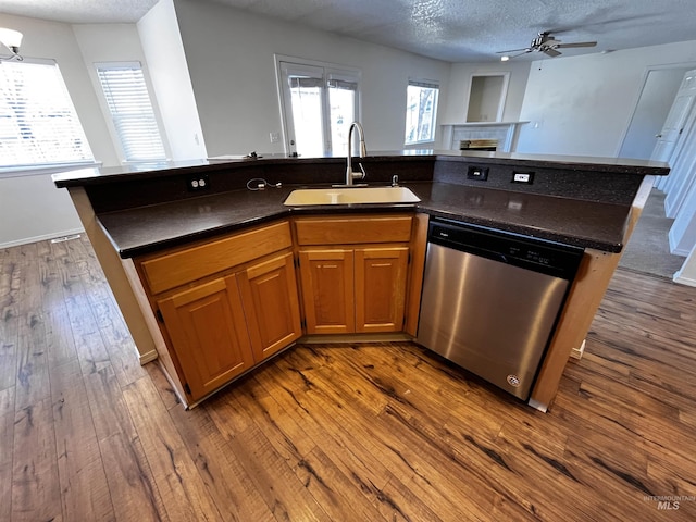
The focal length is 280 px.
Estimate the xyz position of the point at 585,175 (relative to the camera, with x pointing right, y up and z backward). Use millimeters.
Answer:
(1201, 432, -1414)

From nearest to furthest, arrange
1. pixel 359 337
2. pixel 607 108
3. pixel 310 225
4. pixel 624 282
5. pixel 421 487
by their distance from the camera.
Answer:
1. pixel 421 487
2. pixel 310 225
3. pixel 359 337
4. pixel 624 282
5. pixel 607 108

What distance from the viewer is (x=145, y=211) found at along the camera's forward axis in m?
1.45

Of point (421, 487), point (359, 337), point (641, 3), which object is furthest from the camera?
point (641, 3)

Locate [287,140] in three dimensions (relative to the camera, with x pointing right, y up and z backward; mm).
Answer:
(-816, 1625, -3781)

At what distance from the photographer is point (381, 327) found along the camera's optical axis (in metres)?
1.74

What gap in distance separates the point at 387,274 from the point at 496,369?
72cm

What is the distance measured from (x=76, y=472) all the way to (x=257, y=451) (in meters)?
0.73

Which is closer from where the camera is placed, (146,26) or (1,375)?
(1,375)

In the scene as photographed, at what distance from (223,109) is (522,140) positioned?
266 inches

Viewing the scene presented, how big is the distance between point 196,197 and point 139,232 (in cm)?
60

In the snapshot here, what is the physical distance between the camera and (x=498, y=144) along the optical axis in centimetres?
679

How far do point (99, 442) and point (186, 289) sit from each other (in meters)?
0.85

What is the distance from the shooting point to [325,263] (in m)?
1.54

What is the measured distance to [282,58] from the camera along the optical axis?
11.3 ft

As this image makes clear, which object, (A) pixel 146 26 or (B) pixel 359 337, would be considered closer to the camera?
(B) pixel 359 337

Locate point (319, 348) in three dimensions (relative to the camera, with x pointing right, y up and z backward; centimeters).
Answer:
(-19, -57, -181)

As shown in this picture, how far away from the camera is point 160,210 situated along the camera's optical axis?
1459 mm

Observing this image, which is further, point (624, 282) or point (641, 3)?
point (641, 3)

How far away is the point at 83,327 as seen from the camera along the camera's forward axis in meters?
2.04

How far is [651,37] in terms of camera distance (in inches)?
171

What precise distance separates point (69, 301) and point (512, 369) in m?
3.31

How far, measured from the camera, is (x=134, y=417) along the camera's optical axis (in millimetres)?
1389
